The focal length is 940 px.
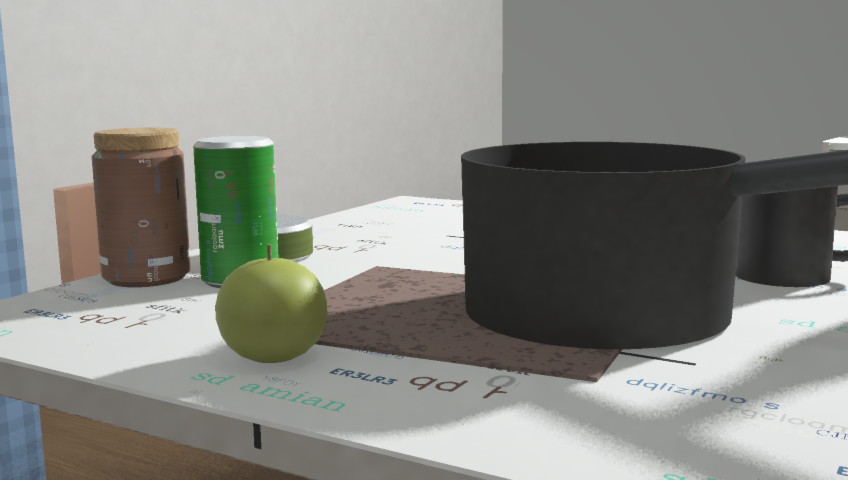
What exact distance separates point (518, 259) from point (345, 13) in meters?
4.390

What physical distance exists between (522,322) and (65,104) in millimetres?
3463

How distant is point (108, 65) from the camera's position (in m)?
3.830

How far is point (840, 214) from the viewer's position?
226.9 cm

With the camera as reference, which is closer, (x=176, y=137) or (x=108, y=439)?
(x=176, y=137)

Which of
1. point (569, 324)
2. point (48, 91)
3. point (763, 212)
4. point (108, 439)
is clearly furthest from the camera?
point (48, 91)

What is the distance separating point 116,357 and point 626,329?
0.330m

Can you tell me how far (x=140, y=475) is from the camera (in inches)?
83.85

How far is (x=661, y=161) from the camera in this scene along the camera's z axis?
2.475 ft

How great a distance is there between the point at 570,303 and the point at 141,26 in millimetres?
3672

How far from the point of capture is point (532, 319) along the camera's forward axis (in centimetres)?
62.2

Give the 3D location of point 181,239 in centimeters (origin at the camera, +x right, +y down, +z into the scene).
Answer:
(-20.7, 0.0, 80.6)

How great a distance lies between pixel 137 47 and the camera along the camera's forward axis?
12.870 ft

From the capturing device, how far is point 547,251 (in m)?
0.607

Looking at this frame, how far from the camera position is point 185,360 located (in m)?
0.605

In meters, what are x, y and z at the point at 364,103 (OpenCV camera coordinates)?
(-0.316, -0.726, 5.013)

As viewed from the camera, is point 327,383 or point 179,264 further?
point 179,264
